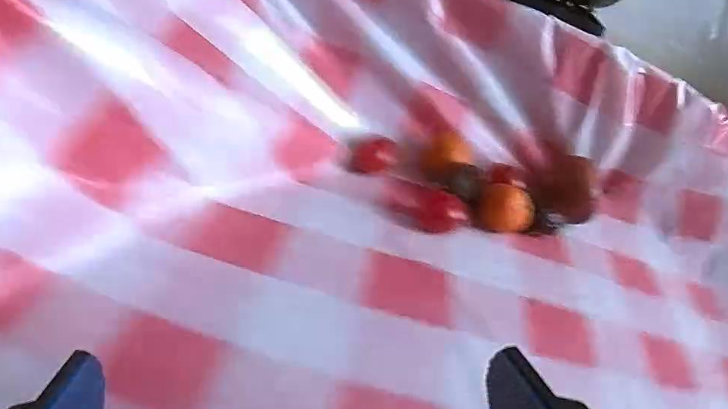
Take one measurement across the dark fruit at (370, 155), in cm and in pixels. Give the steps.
Real size ≈ 4.0 cm
Edge pixels: (350, 155), (398, 155)
Apparent size = 398 - 350 = 48 px
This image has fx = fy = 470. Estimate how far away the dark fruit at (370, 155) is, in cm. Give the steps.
Depth = focal length · real size / apparent size = 470 · 4.0 / 48 = 39.2 cm
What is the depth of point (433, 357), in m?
0.245
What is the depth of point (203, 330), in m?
0.234
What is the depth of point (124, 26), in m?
0.246
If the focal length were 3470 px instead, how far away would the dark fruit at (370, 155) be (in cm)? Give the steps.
Depth = focal length · real size / apparent size = 3470 · 4.0 / 48 = 289.2 cm
